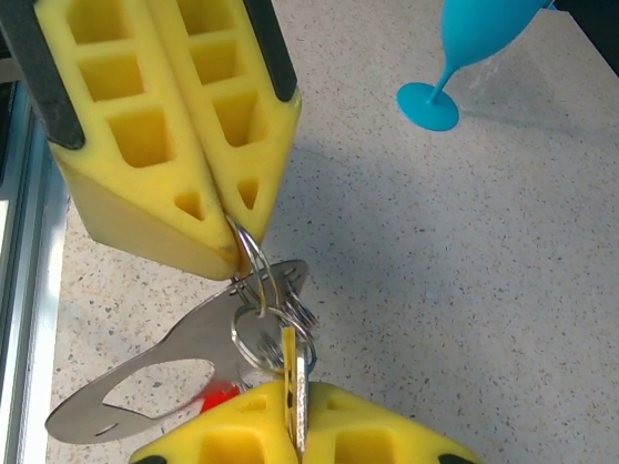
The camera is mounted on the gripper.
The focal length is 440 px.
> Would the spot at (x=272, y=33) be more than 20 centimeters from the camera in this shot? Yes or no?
no
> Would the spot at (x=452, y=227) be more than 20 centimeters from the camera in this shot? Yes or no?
yes
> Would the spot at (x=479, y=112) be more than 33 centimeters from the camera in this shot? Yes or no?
yes
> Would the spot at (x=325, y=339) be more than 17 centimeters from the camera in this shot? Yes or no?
yes
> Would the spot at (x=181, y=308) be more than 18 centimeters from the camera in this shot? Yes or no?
yes
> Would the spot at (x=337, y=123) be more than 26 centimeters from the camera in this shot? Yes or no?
yes
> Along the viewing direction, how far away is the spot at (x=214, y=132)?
~8.6 centimeters
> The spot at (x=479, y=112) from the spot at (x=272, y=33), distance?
~47.7 centimeters
